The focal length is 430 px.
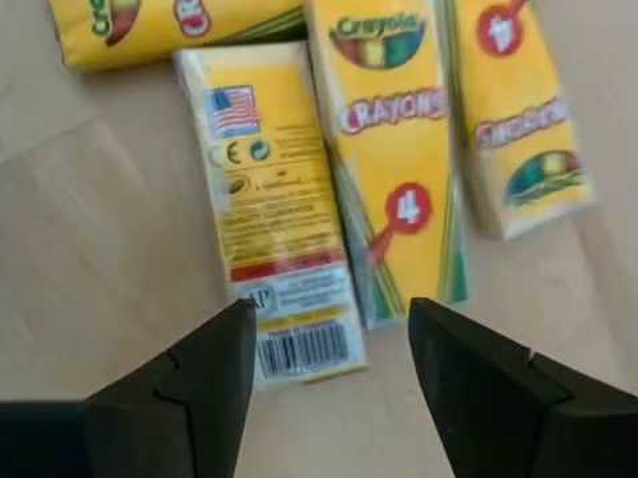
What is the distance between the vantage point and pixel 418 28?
0.12m

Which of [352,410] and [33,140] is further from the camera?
[352,410]

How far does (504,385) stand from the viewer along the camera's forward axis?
6.8cm

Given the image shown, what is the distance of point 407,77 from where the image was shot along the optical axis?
0.12 metres

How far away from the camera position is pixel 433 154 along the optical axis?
12.7 centimetres

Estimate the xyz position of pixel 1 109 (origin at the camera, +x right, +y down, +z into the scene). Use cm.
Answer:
(-8.7, -3.5, 11.1)

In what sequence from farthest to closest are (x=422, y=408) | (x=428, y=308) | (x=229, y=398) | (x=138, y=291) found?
1. (x=422, y=408)
2. (x=138, y=291)
3. (x=428, y=308)
4. (x=229, y=398)

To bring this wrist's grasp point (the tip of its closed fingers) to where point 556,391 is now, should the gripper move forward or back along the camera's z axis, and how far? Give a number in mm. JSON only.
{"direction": "back", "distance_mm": 46}

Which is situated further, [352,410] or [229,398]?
[352,410]

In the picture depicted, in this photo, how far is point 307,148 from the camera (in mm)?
120

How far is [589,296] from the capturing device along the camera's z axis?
0.537 feet

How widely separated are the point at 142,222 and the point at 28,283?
0.114 ft

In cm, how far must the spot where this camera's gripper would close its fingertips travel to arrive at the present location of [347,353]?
2.1

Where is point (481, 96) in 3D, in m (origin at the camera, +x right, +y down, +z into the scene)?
(0.048, -0.043, 0.132)

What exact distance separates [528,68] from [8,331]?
16.9cm

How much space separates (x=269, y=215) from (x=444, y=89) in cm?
6.4

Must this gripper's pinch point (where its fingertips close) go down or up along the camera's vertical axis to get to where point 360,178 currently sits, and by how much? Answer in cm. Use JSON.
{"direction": "up", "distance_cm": 3.6}

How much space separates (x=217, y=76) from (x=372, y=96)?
0.04m

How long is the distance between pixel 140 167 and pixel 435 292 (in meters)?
0.09

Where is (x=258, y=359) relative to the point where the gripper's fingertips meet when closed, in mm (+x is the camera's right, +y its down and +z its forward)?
(-20, 14, 9)

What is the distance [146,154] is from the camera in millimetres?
122

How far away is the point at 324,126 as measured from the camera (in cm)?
12.1

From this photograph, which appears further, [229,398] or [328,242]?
[328,242]

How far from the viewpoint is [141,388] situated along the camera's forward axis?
60 millimetres

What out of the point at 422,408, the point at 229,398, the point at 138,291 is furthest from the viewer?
the point at 422,408

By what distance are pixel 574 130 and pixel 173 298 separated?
15.2cm

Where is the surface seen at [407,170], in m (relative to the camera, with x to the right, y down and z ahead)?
(0.025, -0.020, 0.125)
